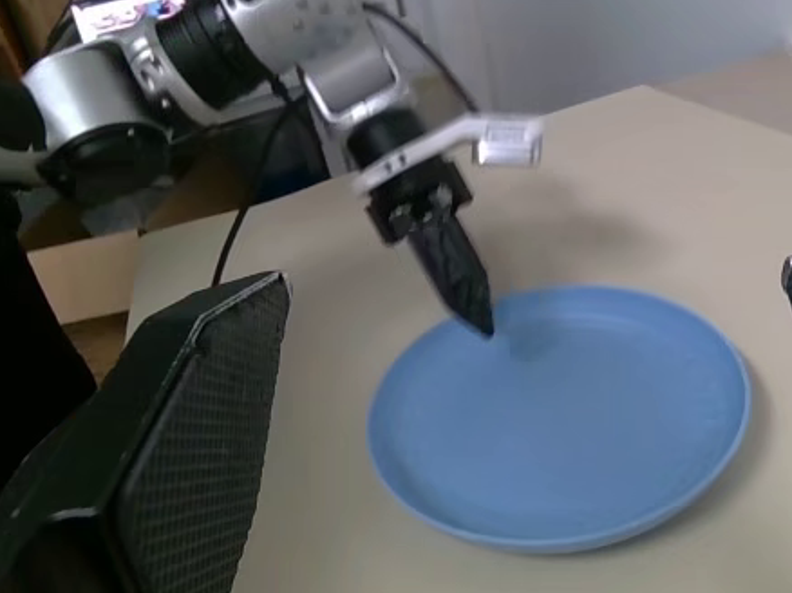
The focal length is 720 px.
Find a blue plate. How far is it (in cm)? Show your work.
Position in the image: (588, 418)
Edge pixels: (367, 419), (747, 419)
Span in pixels = 747 - 367 = 380 px
Physical span ≈ 18.1 cm
Depth = focal length * physical span / span in pixels = 720 * 18.1 / 380 = 34.3 cm
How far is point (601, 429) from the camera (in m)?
0.346
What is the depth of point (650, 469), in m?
0.315
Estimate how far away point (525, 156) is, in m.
0.391
